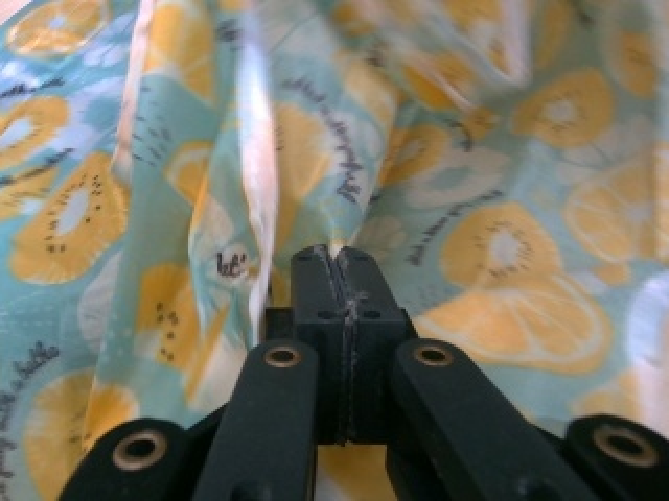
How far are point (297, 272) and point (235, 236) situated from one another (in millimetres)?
17

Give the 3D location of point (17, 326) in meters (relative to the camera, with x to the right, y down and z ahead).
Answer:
(-0.098, 0.024, 0.132)

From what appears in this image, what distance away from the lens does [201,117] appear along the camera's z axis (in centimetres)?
12.9

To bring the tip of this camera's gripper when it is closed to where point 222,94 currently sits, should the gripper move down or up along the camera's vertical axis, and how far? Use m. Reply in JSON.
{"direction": "up", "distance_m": 0.056}

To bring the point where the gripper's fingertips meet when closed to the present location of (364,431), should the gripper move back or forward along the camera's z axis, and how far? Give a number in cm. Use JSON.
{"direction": "back", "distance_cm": 3.3}

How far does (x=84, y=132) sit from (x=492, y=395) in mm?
174

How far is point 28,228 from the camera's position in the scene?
14.7 centimetres

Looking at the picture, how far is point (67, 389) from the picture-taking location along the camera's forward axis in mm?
130

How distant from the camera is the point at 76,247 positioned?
145mm

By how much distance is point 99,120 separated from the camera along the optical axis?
0.174 metres

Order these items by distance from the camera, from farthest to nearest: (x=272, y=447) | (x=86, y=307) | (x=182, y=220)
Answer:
1. (x=86, y=307)
2. (x=182, y=220)
3. (x=272, y=447)

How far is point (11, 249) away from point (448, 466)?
15.2cm

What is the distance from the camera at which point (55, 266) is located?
0.462 feet

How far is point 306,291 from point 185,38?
94mm

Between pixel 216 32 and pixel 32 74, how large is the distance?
11.1 centimetres

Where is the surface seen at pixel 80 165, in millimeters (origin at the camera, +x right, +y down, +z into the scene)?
(-95, -32, 162)

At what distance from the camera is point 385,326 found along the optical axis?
0.264 ft

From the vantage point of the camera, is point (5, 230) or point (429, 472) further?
point (5, 230)

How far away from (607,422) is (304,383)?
0.040 meters

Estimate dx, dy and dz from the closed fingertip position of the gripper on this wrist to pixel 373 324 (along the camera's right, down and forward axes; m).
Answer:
(0.008, 0.005, -0.034)

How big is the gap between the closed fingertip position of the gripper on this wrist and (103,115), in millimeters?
127

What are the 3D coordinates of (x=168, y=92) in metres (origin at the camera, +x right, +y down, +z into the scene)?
(-0.049, -0.046, 0.128)

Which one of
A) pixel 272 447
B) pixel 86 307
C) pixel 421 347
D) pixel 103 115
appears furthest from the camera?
pixel 103 115

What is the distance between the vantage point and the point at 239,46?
0.146 meters

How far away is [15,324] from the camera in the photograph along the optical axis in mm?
132

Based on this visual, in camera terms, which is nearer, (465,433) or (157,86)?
(465,433)

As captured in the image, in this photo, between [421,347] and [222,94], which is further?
[222,94]
